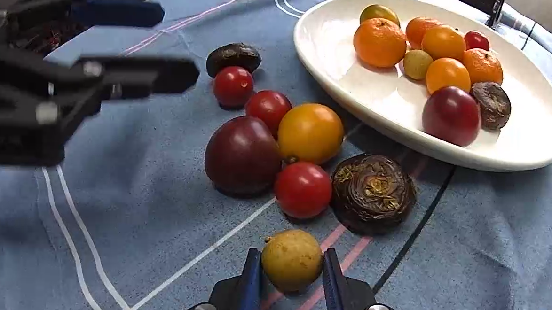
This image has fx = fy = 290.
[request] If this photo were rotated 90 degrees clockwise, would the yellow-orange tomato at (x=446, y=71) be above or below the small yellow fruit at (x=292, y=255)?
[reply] Below
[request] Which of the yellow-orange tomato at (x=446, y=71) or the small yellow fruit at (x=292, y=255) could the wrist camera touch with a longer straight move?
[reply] The yellow-orange tomato
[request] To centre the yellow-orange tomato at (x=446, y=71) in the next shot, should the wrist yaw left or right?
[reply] Right
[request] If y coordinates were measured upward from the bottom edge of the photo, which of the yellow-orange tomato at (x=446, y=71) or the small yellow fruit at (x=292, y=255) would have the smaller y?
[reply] The small yellow fruit
